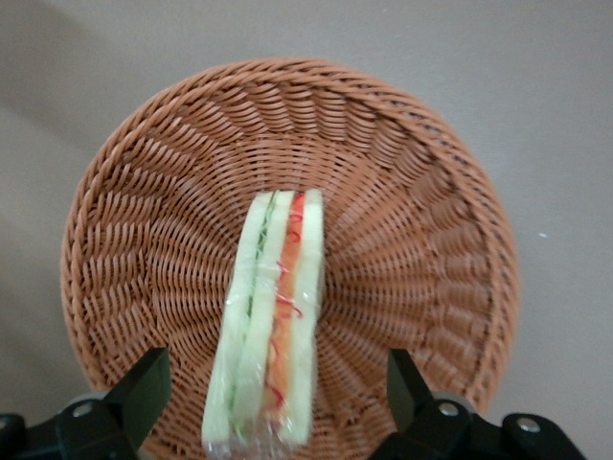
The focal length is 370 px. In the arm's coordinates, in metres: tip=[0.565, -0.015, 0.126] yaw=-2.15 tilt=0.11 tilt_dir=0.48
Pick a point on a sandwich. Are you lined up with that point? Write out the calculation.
Sandwich: at (273, 316)
Going straight down, the gripper lands at: (289, 332)
Offset right in the picture ≈ -0.009 m
Offset up in the picture ≈ 0.007 m
Picture right, in the arm's axes = (cos(yaw), sin(yaw)) = (cos(-2.15), sin(-2.15)) = (-0.547, -0.837)
Picture up, in the arm's axes = (-sin(yaw), cos(yaw)) = (0.837, -0.547)
Move = offset right × picture right + offset up × picture up = -0.009 × (-0.547, -0.837) + 0.007 × (0.837, -0.547) = (0.011, 0.004) m
Target = tip + move = (0.565, -0.015) + (0.011, 0.004) = (0.576, -0.011) m
Length of the move = √(0.011² + 0.004²) = 0.012 m
Lined up (within 0.02 m)? 0.012 < 0.02, so yes
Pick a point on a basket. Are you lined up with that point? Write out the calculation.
Basket: at (412, 220)
Going straight down, the gripper lands at: (289, 332)
Offset right in the picture ≈ 0.076 m
Offset up in the picture ≈ 0.051 m
Picture right, in the arm's axes = (cos(yaw), sin(yaw)) = (cos(-2.15), sin(-2.15)) = (-0.547, -0.837)
Picture up, in the arm's axes = (-sin(yaw), cos(yaw)) = (0.837, -0.547)
Move = offset right × picture right + offset up × picture up = 0.076 × (-0.547, -0.837) + 0.051 × (0.837, -0.547) = (0.001, -0.092) m
Target = tip + move = (0.565, -0.015) + (0.001, -0.092) = (0.566, -0.107) m
Length of the move = √(0.001² + (-0.092)²) = 0.092 m
Lined up (within 0.02 m)? 0.092 ≥ 0.02, so no
